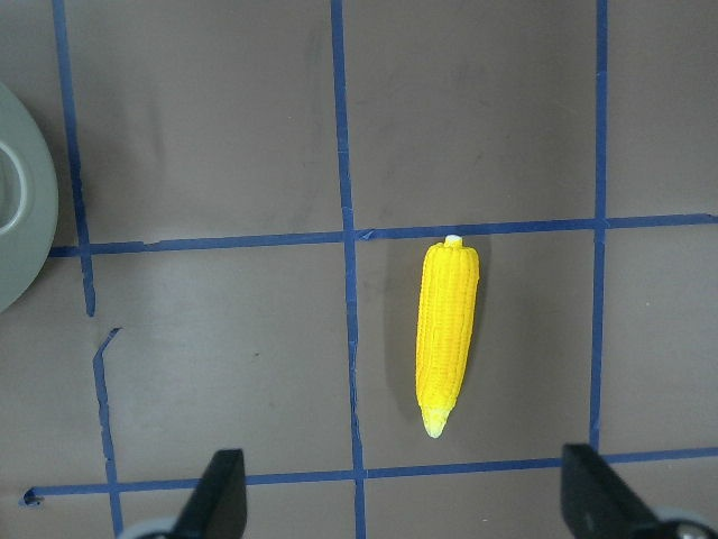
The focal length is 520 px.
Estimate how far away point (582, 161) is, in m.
0.482
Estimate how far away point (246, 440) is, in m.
0.515
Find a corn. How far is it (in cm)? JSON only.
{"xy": [449, 338], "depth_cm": 45.9}
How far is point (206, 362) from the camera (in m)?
0.501
